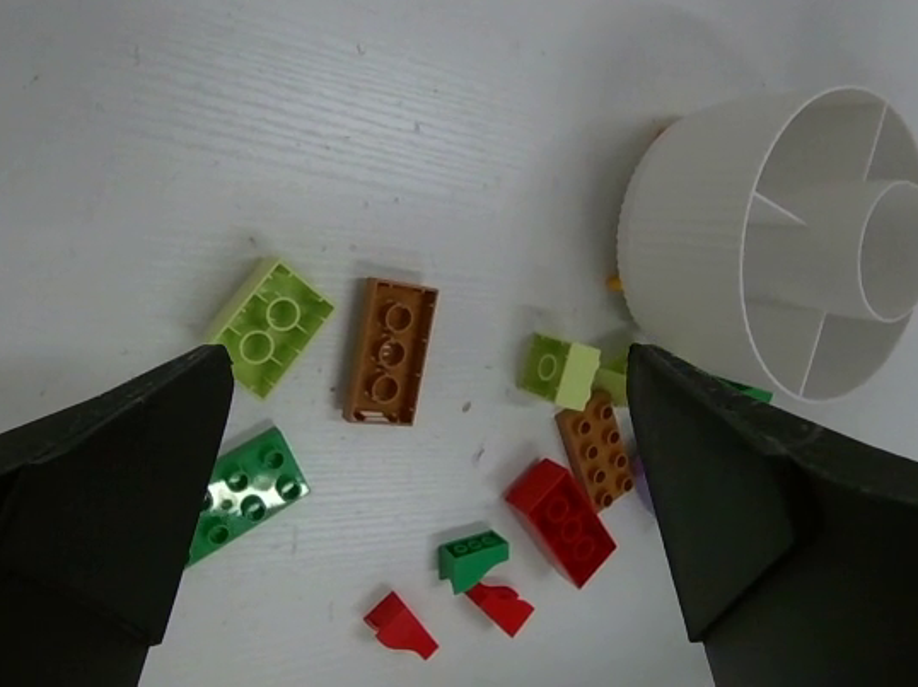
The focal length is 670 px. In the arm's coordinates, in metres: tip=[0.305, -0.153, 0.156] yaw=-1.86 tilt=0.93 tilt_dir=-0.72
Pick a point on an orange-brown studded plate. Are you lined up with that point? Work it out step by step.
Orange-brown studded plate: at (389, 355)
Where the gripper would land if lowered straight down: (278, 308)
Error right in the image ≈ 0.054 m
Error up in the image ≈ -0.026 m
Image right, in the arm's axes = (cos(yaw), sin(yaw)) = (cos(-1.86), sin(-1.86)) = (-0.285, -0.958)
Image up, in the arm's axes = (-sin(yaw), cos(yaw)) = (0.958, -0.285)
Move = error right × image right + error up × image up = 0.054 × (-0.285, -0.958) + (-0.026) × (0.958, -0.285) = (-0.040, -0.044) m
Goal = tip + move = (0.305, -0.153) + (-0.040, -0.044) = (0.265, -0.197) m
Length of the move = √((-0.040)² + (-0.044)²) = 0.059 m
Lined up (within 0.02 m)? 0.059 ≥ 0.02, so no
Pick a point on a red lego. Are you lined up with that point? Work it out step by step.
Red lego: at (545, 495)
Where the gripper would land if lowered straight down: (278, 308)
Error right in the image ≈ 0.131 m
Error up in the image ≈ -0.102 m
Image right, in the arm's axes = (cos(yaw), sin(yaw)) = (cos(-1.86), sin(-1.86)) = (-0.285, -0.958)
Image up, in the arm's axes = (-sin(yaw), cos(yaw)) = (0.958, -0.285)
Move = error right × image right + error up × image up = 0.131 × (-0.285, -0.958) + (-0.102) × (0.958, -0.285) = (-0.135, -0.096) m
Goal = tip + move = (0.305, -0.153) + (-0.135, -0.096) = (0.170, -0.249) m
Length of the move = √((-0.135)² + (-0.096)²) = 0.166 m
Lined up (within 0.02 m)? 0.166 ≥ 0.02, so no
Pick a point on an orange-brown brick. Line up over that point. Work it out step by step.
Orange-brown brick: at (591, 430)
Where the gripper would land if lowered straight down: (278, 308)
Error right in the image ≈ 0.170 m
Error up in the image ≈ -0.078 m
Image right, in the arm's axes = (cos(yaw), sin(yaw)) = (cos(-1.86), sin(-1.86)) = (-0.285, -0.958)
Image up, in the arm's axes = (-sin(yaw), cos(yaw)) = (0.958, -0.285)
Move = error right × image right + error up × image up = 0.170 × (-0.285, -0.958) + (-0.078) × (0.958, -0.285) = (-0.123, -0.141) m
Goal = tip + move = (0.305, -0.153) + (-0.123, -0.141) = (0.182, -0.294) m
Length of the move = √((-0.123)² + (-0.141)²) = 0.187 m
Lined up to begin with (within 0.02 m)? 0.187 ≥ 0.02, so no
